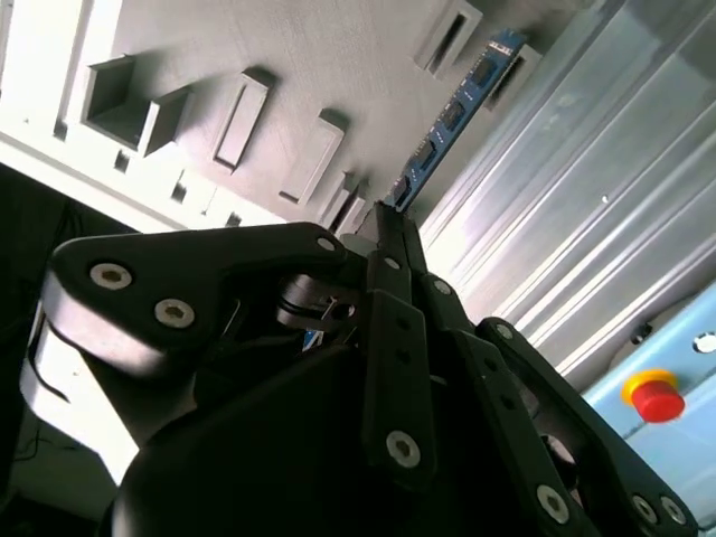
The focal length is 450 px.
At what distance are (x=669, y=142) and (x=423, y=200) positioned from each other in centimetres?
14.8

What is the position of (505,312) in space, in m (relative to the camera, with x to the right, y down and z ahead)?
(0.111, 0.036, 0.330)

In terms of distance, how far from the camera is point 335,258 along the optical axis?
0.375 ft

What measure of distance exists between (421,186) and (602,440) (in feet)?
0.34

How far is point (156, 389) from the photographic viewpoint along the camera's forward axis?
0.238 ft

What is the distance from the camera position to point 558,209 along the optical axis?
0.28m

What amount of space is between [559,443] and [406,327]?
5.0 cm

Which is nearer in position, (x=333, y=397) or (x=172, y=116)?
(x=333, y=397)

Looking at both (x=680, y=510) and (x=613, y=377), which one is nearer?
(x=680, y=510)

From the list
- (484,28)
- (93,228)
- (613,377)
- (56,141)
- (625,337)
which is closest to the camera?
(484,28)

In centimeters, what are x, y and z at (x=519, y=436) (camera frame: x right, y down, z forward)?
(3.0, 3.1, 8.0)

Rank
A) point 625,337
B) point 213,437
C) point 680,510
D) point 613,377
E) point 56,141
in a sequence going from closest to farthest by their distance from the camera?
point 213,437 → point 680,510 → point 56,141 → point 613,377 → point 625,337

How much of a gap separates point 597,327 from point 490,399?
0.958 ft

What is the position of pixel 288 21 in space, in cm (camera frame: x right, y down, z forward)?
(-3.6, -12.8, 23.1)

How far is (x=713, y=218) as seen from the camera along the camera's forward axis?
28.2 cm

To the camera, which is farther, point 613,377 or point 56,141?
point 613,377

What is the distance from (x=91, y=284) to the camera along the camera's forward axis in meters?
0.07

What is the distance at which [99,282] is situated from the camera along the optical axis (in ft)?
0.24

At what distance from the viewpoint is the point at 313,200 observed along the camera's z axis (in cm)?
28.3

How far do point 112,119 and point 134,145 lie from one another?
2.4 cm

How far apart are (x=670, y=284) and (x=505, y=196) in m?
0.14

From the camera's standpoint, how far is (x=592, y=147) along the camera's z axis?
0.862 feet

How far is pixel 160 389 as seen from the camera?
7.3cm
